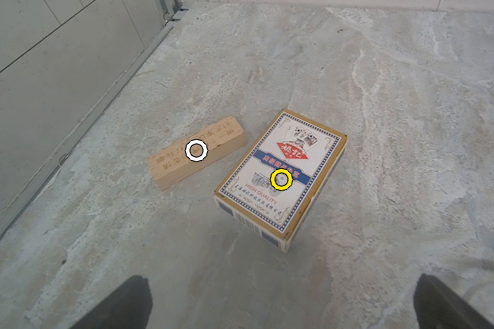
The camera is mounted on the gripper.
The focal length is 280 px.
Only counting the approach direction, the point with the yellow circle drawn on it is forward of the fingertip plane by 3.6 inches.
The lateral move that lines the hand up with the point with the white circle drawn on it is 2.7 inches to the left.
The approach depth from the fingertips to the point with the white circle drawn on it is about 4.9 inches.
